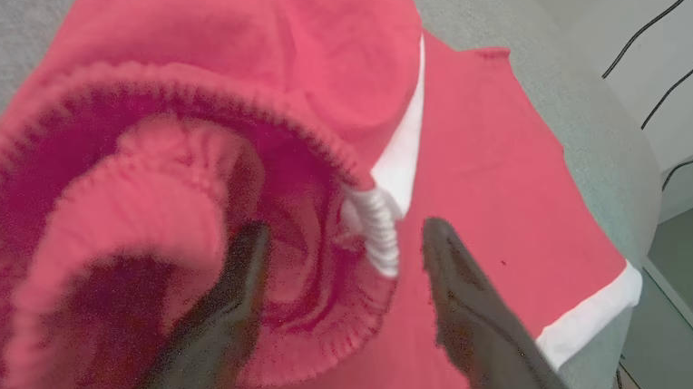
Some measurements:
(1) How much distance separates the camera from pixel [646, 14] in cm? Answer in JSON.
Solution: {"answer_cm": 83.4}
(2) How much distance separates the camera from pixel [665, 132] in cm? Answer in JSON.
Solution: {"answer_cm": 86.3}
(3) How much distance separates the camera from pixel [676, 72] in cm? Answer in JSON.
Solution: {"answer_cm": 82.2}
(4) How much distance separates the camera from pixel [687, 126] in cm? Answer in JSON.
Solution: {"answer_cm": 83.3}
(5) How much distance separates the camera from pixel [619, 58] in cm? Answer in JSON.
Solution: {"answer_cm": 88.2}
